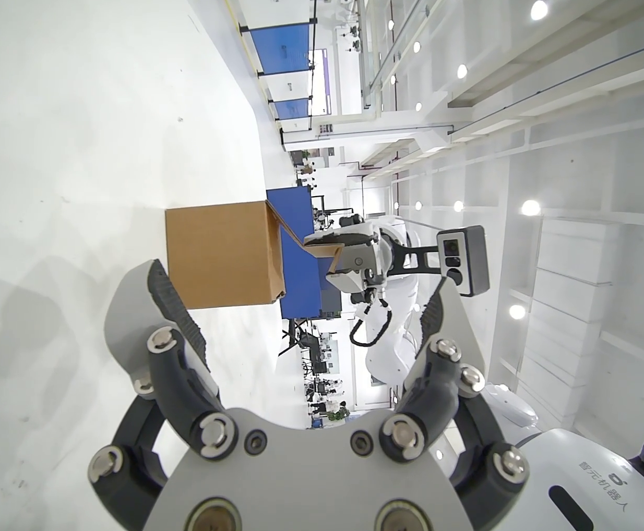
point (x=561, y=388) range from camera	4641 mm.
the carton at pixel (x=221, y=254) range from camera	190 mm.
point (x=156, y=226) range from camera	176 mm.
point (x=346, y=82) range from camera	6063 mm.
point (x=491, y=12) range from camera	3797 mm.
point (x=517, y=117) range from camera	4144 mm.
